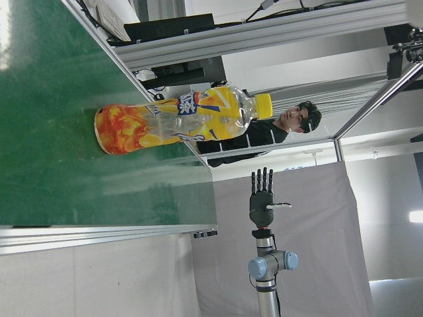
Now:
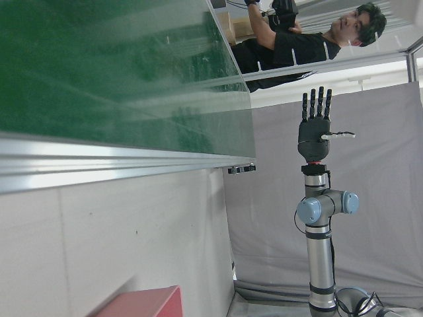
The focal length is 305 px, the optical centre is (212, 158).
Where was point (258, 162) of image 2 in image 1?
[220, 227]
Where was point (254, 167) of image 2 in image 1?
[215, 232]
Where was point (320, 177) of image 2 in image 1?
[267, 239]
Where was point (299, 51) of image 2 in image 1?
[253, 136]
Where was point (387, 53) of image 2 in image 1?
[319, 139]
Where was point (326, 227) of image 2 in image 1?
[272, 281]
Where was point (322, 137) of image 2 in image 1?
[267, 207]
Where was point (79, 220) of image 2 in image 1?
[83, 270]
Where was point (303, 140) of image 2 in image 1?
[253, 209]
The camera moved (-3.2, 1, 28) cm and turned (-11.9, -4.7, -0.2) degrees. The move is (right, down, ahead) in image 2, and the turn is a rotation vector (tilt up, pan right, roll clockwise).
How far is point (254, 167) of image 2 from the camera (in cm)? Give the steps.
Match in image 1: (215, 232)
Lens distortion: small
Corrected for the turn = (215, 232) rotated by (11.9, 4.7, 0.2) degrees = (240, 167)
Parallax in x = 240 − 254 = -14 px
Pixels from centre = 240 − 212 = 28 px
Depth = (focal length × move right − pixels from centre × move ahead) / parallax = (305 × (-3.2) − 28 × 28) / (-14) = (-976 − 784) / (-14) = -1760 / (-14) = 125.7 cm
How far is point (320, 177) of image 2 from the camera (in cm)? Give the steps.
Match in image 1: (267, 239)
Lens distortion: small
Corrected for the turn = (267, 239) rotated by (11.9, 4.7, 0.2) degrees = (291, 175)
Parallax in x = 291 − 320 = -29 px
Pixels from centre = 291 − 212 = 79 px
Depth = (focal length × move right − pixels from centre × move ahead) / parallax = (305 × (-3.2) − 79 × 28) / (-29) = (-976 − 2212) / (-29) = -3188 / (-29) = 109.9 cm
